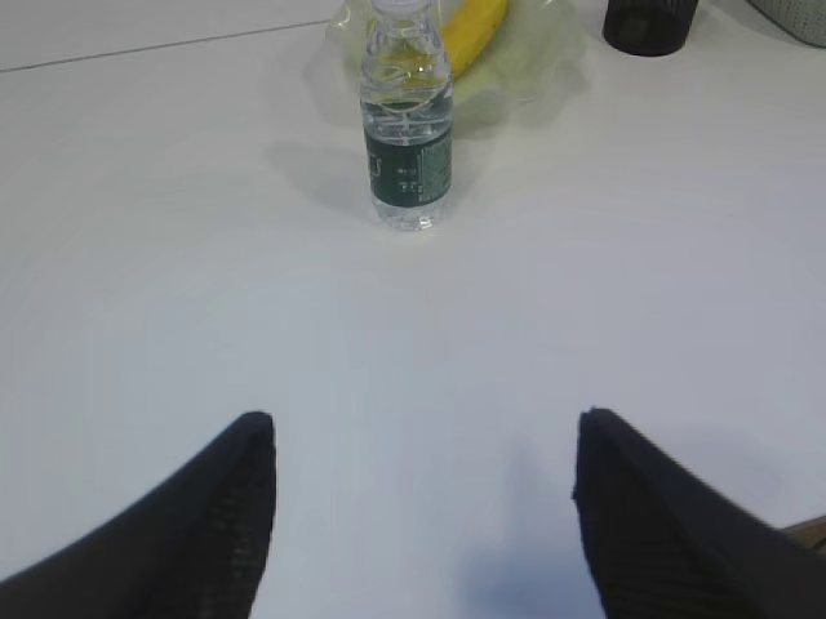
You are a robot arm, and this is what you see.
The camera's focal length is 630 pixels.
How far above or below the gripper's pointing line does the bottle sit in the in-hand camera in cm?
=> 6.1 up
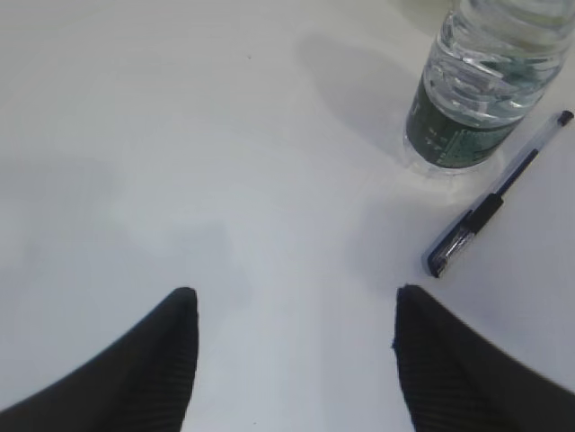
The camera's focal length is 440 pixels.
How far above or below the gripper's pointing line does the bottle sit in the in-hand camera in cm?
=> 6.3 up
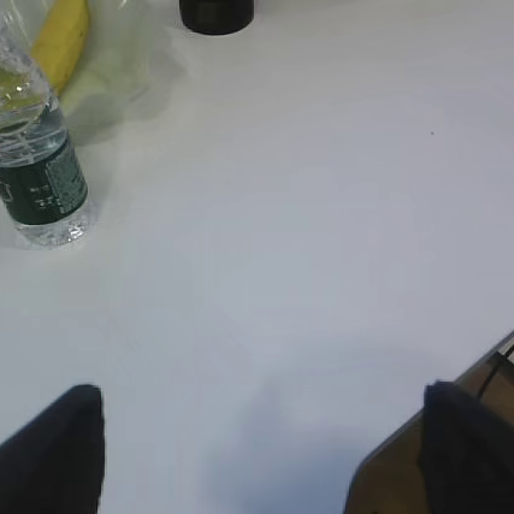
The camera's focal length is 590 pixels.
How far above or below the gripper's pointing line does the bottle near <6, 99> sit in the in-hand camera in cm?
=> 4.0 up
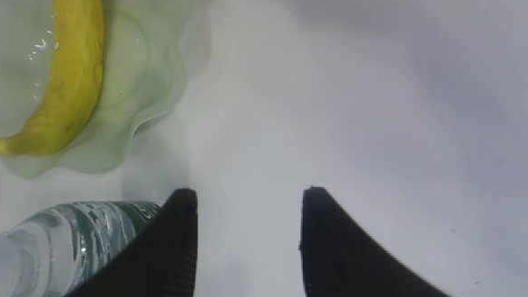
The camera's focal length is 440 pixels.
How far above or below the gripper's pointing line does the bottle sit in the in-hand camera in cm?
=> 7.1 down
